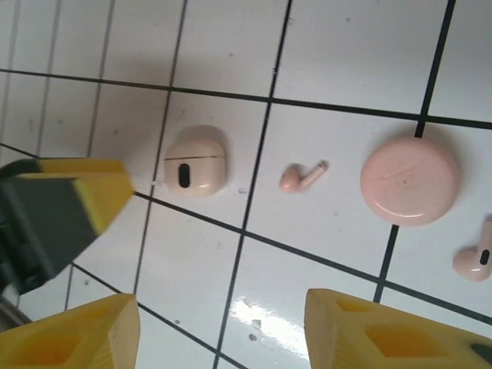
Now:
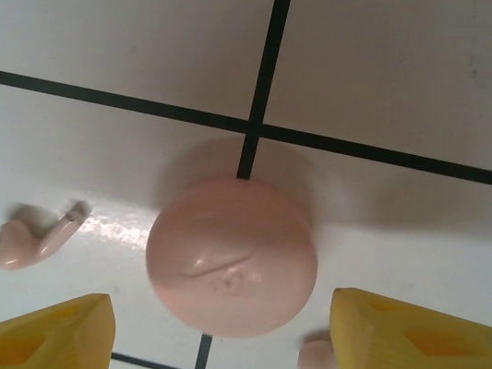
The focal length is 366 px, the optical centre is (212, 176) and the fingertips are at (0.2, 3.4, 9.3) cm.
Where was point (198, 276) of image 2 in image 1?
[388, 178]
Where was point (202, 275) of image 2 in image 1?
[390, 177]
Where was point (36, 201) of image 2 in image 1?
[301, 161]
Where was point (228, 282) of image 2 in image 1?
[404, 181]
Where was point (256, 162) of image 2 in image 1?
[424, 132]
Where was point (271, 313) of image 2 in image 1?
[430, 202]
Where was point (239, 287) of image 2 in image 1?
[411, 184]
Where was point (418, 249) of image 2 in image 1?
out of view
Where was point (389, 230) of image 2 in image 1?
out of view
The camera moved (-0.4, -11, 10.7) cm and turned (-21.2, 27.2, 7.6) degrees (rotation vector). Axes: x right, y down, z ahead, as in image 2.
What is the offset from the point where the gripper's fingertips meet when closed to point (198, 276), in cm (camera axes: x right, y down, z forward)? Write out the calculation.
Same point in image 1: (388, 178)
Lens distortion: small
Without the rotation = (388, 178) rotated by (21.2, -27.2, -7.6) degrees = (196, 29)
Disparity in y = 29 - 276 = -247 px
Pixels from centre = 29 - 176 = -147 px
Depth = (focal length * move down - pixels from centre * move ahead) / disparity = (366 * (-11) - (-147) * 10.7) / (-247) = (-4026 - (-1572.9)) / (-247) = -2453.1 / (-247) = 9.9 cm
Right of the camera = (x - centre x) * depth / focal length = (198 - 212) * 9.9 / 366 = -0.4 cm
Down from the camera = (y - centre y) * depth / focal length = (276 - 176) * 9.9 / 366 = 2.7 cm
From the fingertips = (right, down, depth) - fingertips = (-0.4, 2.7, 9.9) - (0.2, 3.4, 9.3) = (-0.6, -0.7, 0.6) cm
Would closing now pinch that exact spot? maybe
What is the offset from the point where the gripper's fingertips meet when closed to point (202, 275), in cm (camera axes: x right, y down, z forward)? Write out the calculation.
Same point in image 1: (390, 177)
Lens distortion: small
Without the rotation = (390, 177) rotated by (21.2, -27.2, -7.6) degrees = (198, 28)
Disparity in y = 28 - 275 = -247 px
Pixels from centre = 28 - 176 = -148 px
Depth = (focal length * move down - pixels from centre * move ahead) / disparity = (366 * (-11) - (-148) * 10.7) / (-247) = (-4026 - (-1583.6)) / (-247) = -2442.4 / (-247) = 9.9 cm
Right of the camera = (x - centre x) * depth / focal length = (202 - 212) * 9.9 / 366 = -0.3 cm
Down from the camera = (y - centre y) * depth / focal length = (275 - 176) * 9.9 / 366 = 2.7 cm
From the fingertips = (right, down, depth) - fingertips = (-0.3, 2.7, 9.9) - (0.2, 3.4, 9.3) = (-0.5, -0.7, 0.6) cm
Would closing now pinch that exact spot? maybe
